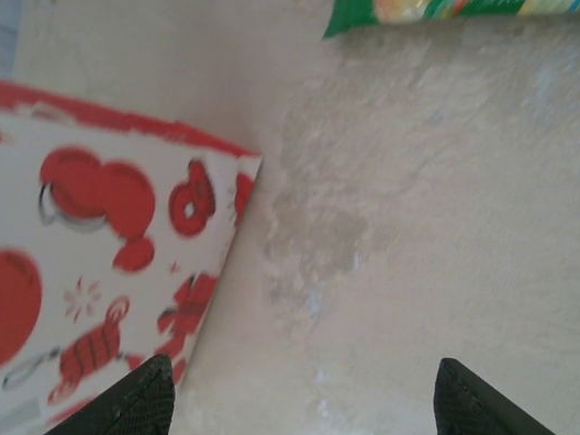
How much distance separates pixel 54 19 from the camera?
54.4 cm

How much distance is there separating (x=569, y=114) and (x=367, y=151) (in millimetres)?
110

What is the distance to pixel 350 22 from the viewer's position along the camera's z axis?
26.5 centimetres

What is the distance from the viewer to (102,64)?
18.52 inches

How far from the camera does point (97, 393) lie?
254 mm

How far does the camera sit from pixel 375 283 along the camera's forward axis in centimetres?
26.3

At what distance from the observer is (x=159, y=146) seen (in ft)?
0.809

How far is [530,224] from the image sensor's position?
216 mm

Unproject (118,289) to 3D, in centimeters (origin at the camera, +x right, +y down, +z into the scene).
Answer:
(-9.1, 3.8, 23.0)

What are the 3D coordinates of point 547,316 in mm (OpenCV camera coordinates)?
(127, 49, 207)

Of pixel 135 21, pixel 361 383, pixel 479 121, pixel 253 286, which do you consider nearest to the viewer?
pixel 479 121

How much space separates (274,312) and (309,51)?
187mm

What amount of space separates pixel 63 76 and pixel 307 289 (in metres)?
0.419

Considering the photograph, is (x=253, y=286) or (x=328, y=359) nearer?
(x=328, y=359)

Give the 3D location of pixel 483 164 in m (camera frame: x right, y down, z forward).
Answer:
(0.105, -0.029, 0.232)

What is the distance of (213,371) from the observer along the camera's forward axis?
336mm

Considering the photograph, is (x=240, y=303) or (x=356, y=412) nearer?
(x=356, y=412)

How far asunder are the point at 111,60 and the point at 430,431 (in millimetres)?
449

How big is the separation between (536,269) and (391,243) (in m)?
0.079

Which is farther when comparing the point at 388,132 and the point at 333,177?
the point at 333,177

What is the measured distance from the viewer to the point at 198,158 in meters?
0.272

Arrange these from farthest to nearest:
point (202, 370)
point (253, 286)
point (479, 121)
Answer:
point (202, 370), point (253, 286), point (479, 121)

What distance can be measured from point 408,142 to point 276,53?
131mm
